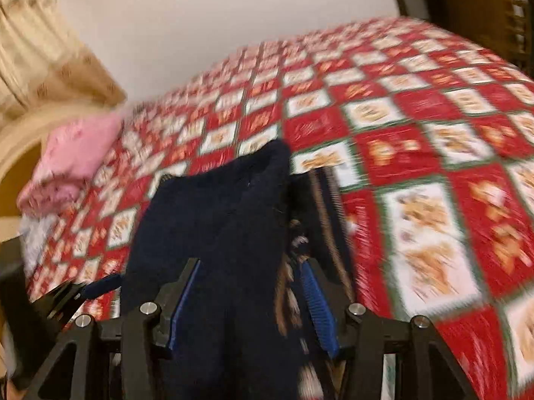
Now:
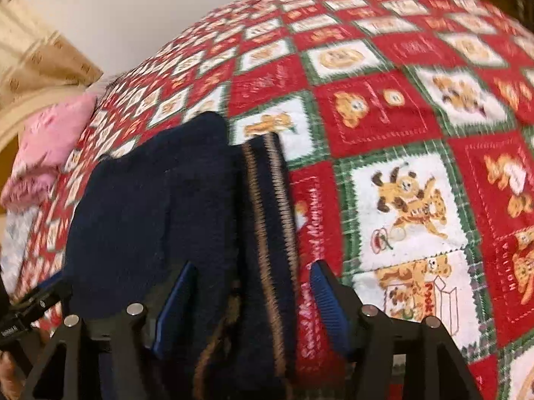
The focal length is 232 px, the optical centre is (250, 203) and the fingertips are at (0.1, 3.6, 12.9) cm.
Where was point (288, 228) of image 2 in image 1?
[347, 231]
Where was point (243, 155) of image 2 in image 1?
[309, 181]
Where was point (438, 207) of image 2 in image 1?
[443, 217]
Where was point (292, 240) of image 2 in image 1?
[350, 238]
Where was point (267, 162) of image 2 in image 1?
[327, 187]
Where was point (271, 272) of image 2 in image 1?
[330, 263]
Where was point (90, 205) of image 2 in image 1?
[158, 216]
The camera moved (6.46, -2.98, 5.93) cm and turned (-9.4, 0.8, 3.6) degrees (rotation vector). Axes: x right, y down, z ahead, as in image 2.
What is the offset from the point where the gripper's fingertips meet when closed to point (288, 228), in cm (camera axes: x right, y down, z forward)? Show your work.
In image 1: (347, 231)
Lens distortion: too large to triangulate
Depth: about 14.5 cm
Right of the camera = (x - centre x) * depth / focal length = (288 - 250) * 14.5 / 232 = 2.4 cm
Down from the camera = (y - centre y) * depth / focal length = (228 - 203) * 14.5 / 232 = 1.6 cm
From the fingertips = (right, down, depth) - fingertips = (2.4, 1.6, 14.5) - (0.1, 3.6, 12.9) = (2.3, -2.0, 1.6) cm
Would the fingertips close on that exact spot? no
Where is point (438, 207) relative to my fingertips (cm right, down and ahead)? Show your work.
In image 1: (443, 217)
Lens distortion: significant, but it mostly cancels in the depth
Corrected for the turn = (443, 217) rotated by (9.4, -0.8, -3.6) degrees = (438, 167)
Shift in y = 167 - 207 = -40 px
Pixels from centre = 167 - 203 = -36 px
Depth = (focal length * move down - pixels from centre * move ahead) / shift = (232 * (-2.98) - (-36) * 5.93) / (-40) = (-691.36 - (-213.48)) / (-40) = -477.88 / (-40) = 11.9 cm
Right of the camera: about 12.7 cm
Down from the camera: about 0.3 cm
From the fingertips = (right, down, depth) - fingertips = (12.7, 0.3, 11.9) - (0.1, 3.6, 12.9) = (12.6, -3.3, -1.0) cm
Would the fingertips close on that exact spot? no
